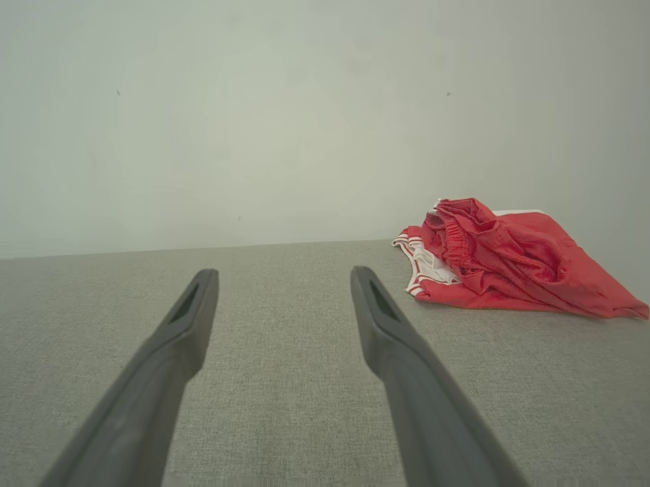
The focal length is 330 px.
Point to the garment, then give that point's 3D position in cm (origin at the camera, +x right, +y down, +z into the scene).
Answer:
(506,261), at (17.1, 1.7, 32.8)

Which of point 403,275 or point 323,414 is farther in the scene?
point 403,275

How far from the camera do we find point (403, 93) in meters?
0.600

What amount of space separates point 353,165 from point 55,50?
1.856 feet

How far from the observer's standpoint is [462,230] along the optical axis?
34.4 cm

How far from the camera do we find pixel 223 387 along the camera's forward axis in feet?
0.786

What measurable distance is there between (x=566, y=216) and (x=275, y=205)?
568 millimetres

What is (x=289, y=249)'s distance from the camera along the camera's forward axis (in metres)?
0.483

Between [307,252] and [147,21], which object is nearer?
[307,252]

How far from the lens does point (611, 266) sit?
0.723 m

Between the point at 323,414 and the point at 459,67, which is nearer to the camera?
the point at 323,414

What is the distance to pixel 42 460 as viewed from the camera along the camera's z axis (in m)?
0.182

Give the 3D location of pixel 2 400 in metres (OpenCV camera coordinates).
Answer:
(-0.244, 0.118, 0.217)

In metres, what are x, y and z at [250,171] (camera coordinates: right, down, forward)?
(-0.142, -0.137, 0.635)

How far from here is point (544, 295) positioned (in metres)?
0.325

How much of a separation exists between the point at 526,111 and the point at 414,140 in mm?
195

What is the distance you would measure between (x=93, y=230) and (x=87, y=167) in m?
0.130

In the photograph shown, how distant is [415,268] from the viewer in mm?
391
